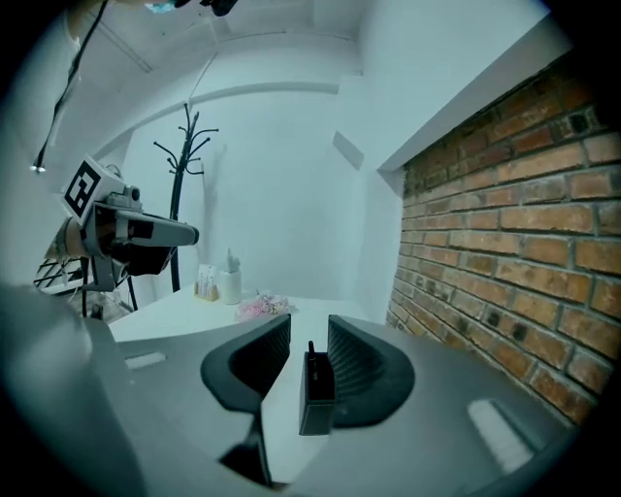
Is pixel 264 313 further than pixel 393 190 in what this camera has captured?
No

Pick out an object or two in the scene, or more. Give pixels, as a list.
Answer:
- coat stand (185,146)
- black holder (314,396)

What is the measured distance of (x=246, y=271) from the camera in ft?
2.746

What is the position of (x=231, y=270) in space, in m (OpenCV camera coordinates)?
(-0.279, 0.088, 0.476)

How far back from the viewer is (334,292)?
83.1cm

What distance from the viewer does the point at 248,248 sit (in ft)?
2.705

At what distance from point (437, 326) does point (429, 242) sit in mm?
291

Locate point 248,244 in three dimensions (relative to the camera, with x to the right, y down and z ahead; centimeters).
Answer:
(-36.2, -0.7, 82.2)

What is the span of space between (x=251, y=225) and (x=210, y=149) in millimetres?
638

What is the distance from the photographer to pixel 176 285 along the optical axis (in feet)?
2.124

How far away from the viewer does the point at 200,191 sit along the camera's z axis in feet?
2.630

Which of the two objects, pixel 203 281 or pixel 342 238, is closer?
pixel 203 281

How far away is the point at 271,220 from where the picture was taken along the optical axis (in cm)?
80.7

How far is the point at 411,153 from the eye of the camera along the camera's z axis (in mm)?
447

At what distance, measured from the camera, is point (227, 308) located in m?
0.456

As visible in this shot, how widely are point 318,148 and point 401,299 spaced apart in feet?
2.961

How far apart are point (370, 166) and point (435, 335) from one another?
0.749 meters

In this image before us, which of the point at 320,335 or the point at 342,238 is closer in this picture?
the point at 320,335
